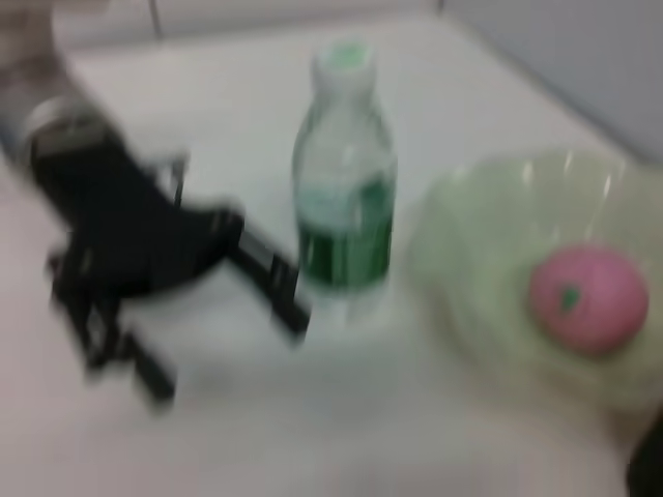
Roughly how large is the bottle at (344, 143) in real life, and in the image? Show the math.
Actual size ≈ 14.1 cm
Opposite edges: (344, 44), (344, 289)
Size in pixels = 289 - 44 = 245 px
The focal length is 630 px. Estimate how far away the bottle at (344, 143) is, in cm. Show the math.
Distance = focal length · actual size / size in pixels = 630 · 14.1 / 245 = 36.3 cm
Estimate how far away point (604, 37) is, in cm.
55.3
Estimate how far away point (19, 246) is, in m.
0.457
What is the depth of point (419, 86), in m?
0.653
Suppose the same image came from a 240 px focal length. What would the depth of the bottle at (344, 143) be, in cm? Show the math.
Distance = focal length · actual size / size in pixels = 240 · 14.1 / 245 = 13.8 cm
